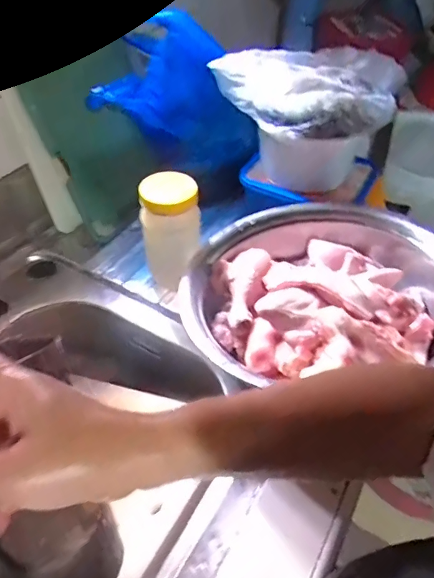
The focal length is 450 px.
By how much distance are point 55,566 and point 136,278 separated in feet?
1.442

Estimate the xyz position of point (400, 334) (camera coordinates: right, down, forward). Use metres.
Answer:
(0.204, 0.050, 0.496)

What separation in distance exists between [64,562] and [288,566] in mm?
196

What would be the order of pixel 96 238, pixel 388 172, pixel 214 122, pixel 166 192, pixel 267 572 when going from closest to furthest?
pixel 267 572 → pixel 166 192 → pixel 96 238 → pixel 214 122 → pixel 388 172

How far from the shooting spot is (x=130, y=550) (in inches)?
16.98

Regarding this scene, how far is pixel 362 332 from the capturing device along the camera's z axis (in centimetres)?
44.1

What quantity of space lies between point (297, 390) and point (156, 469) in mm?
88

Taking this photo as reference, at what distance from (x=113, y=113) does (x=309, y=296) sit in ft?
1.398

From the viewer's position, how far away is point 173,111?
31.68 inches

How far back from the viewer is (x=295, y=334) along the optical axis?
48.1 cm

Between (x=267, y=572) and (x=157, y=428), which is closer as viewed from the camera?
(x=157, y=428)

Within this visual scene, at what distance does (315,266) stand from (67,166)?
390 mm

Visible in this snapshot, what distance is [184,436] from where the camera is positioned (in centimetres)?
22.5

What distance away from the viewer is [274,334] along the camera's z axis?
0.491 m

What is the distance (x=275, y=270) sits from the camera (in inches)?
24.59

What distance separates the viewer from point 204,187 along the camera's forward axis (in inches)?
34.70

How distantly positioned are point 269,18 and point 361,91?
0.730 meters

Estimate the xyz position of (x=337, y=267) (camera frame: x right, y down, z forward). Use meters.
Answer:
(0.161, -0.029, 0.596)

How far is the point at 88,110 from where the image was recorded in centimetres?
64.9

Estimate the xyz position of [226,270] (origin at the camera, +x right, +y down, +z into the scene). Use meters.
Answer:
(0.012, -0.024, 0.572)

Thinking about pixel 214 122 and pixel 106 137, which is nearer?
pixel 106 137

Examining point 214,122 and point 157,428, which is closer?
point 157,428

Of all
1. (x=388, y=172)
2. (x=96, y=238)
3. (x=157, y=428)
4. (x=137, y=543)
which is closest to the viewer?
(x=157, y=428)
